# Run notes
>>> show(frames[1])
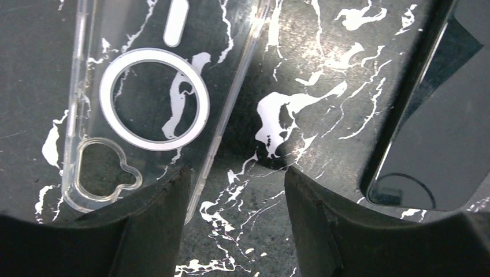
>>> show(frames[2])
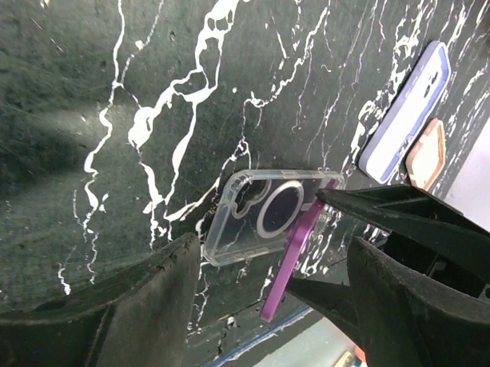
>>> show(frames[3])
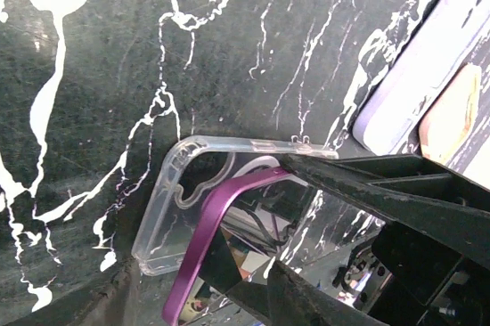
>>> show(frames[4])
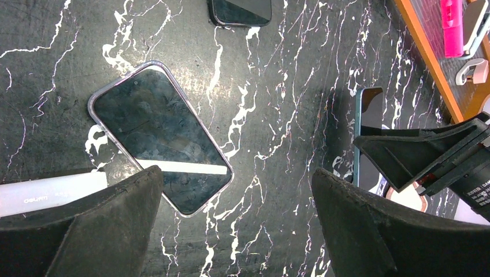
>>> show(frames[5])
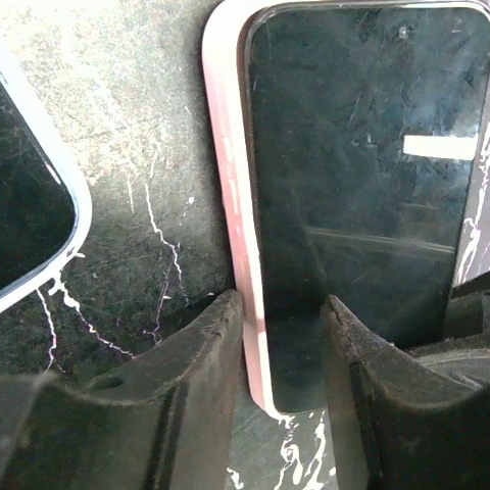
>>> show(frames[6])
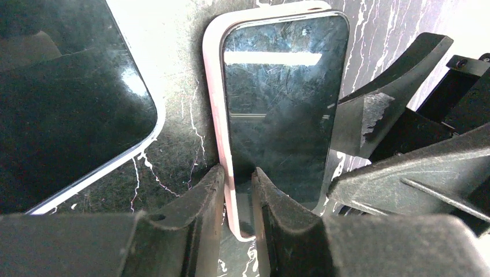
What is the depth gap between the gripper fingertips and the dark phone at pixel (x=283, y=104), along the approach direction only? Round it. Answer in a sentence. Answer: The dark phone at pixel (x=283, y=104) lies ahead of the gripper tips, along the gripper axis, by 2 cm.
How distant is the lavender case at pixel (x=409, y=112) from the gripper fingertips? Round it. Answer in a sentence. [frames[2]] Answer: The separation between the fingertips and the lavender case at pixel (x=409, y=112) measures 29 cm.
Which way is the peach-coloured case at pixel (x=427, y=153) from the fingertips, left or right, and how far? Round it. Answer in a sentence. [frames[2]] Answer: The lateral offset of the peach-coloured case at pixel (x=427, y=153) from the gripper fingertips is 22 cm right.
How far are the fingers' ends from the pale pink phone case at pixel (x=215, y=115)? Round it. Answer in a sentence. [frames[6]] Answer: The gap between the jaw tips and the pale pink phone case at pixel (x=215, y=115) is about 4 cm.
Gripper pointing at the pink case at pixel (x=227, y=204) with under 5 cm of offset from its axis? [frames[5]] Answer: yes
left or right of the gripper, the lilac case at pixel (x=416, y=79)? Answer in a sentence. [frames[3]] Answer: The lateral correction needed for the lilac case at pixel (x=416, y=79) is to the right.
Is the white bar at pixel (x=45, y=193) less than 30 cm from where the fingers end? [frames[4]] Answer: yes
